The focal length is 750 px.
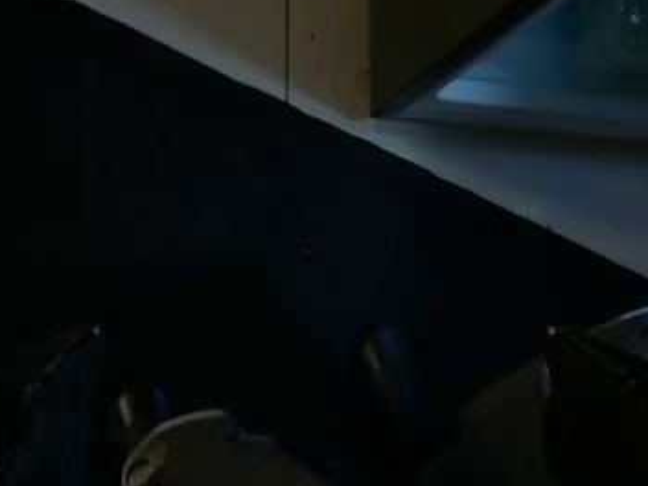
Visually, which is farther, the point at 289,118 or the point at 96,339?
the point at 289,118

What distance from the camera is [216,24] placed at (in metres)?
0.685

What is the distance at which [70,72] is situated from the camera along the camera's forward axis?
0.632m

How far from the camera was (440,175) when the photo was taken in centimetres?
74.9

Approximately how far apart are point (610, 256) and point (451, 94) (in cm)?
28.3

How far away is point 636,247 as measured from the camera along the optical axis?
83.9 cm

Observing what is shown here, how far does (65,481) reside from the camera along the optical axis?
0.294ft

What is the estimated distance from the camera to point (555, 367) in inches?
4.32

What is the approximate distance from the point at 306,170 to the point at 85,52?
0.724ft

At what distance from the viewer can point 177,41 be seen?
2.199 ft

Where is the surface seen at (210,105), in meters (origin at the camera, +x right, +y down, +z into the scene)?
(-0.102, -0.123, 0.673)

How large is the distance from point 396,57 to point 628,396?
61.5 cm

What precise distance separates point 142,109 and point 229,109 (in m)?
0.078

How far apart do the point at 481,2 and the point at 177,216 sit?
301 millimetres

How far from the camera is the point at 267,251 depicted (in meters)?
0.672

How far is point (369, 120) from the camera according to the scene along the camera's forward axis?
72.9cm

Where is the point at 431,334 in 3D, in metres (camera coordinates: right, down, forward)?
(0.102, 0.087, 0.720)

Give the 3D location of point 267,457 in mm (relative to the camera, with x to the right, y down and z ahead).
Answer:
(-19, 71, 247)

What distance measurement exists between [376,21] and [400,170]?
14.4 cm

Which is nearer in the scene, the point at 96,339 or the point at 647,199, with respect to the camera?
the point at 96,339
